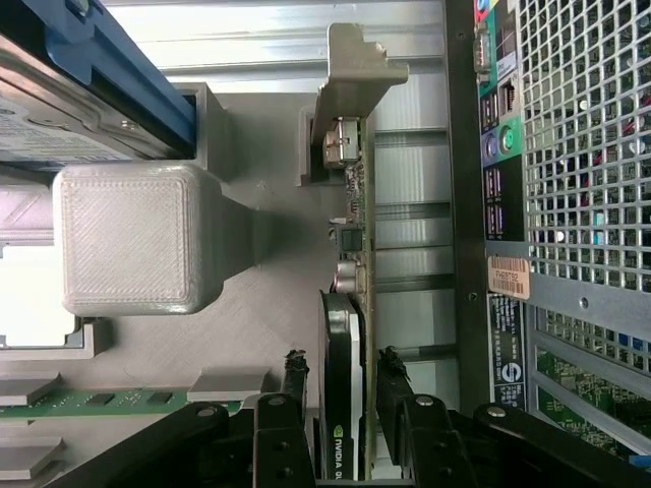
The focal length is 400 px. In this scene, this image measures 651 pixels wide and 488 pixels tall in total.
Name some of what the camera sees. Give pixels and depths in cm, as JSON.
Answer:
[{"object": "gpu", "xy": [345, 306], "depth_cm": 14.3}]

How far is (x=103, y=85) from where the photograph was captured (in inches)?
4.02

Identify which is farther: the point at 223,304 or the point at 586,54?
the point at 223,304

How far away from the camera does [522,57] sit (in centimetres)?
16.0

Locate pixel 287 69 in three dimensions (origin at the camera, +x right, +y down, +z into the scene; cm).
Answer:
(-2.0, -9.7, 21.6)

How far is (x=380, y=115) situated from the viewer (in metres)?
0.22

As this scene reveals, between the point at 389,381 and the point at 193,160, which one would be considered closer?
the point at 389,381

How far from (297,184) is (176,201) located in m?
0.14

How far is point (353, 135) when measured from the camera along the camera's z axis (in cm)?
13.3

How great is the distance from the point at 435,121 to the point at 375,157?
3.8cm

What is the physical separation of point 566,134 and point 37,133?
0.591 feet

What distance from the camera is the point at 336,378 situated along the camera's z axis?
0.14m

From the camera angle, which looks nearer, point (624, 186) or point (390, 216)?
point (624, 186)

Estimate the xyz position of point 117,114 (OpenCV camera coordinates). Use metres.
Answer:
(-0.060, -0.039, 0.116)

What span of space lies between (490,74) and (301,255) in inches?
5.01

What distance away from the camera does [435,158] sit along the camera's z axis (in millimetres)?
219

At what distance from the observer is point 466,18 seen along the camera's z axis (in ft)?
0.65

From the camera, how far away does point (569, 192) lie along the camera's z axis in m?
0.14
